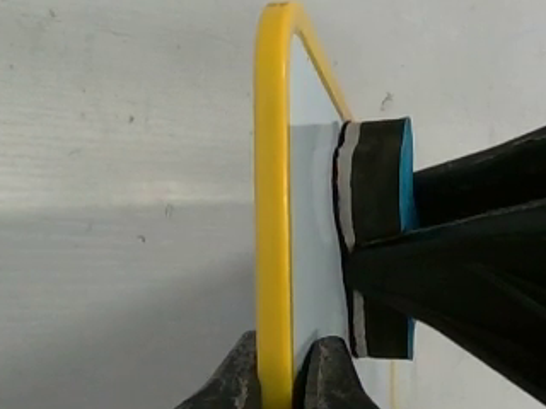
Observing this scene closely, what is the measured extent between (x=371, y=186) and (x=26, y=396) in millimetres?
184

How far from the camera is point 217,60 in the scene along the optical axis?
0.350 meters

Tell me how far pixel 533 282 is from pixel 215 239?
194mm

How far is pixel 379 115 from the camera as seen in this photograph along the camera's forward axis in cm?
40.9

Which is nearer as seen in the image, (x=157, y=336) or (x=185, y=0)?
(x=157, y=336)

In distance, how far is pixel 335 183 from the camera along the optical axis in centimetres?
17.5

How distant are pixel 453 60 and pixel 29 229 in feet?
0.976

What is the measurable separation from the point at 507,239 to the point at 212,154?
20.2cm

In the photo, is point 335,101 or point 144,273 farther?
point 144,273

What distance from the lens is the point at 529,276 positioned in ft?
0.550

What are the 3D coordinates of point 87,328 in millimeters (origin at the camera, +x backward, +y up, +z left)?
(-297, -55, 81)

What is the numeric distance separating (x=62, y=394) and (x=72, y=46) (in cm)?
15.2

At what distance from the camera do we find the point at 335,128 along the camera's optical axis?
17.6cm

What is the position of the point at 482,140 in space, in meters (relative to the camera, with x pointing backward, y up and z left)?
(-0.463, 0.044, -0.145)

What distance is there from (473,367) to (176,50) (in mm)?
277

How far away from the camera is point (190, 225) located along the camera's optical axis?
0.330 metres

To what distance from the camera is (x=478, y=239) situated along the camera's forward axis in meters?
0.167

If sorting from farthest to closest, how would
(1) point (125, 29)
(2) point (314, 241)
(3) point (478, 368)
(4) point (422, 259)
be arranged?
1. (3) point (478, 368)
2. (1) point (125, 29)
3. (4) point (422, 259)
4. (2) point (314, 241)

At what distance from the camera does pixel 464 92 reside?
457 mm

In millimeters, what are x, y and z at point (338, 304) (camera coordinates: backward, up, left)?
(-172, -26, -17)

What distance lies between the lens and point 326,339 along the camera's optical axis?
0.452 feet

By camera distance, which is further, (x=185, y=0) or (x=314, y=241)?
(x=185, y=0)

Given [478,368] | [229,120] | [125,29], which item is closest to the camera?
[125,29]
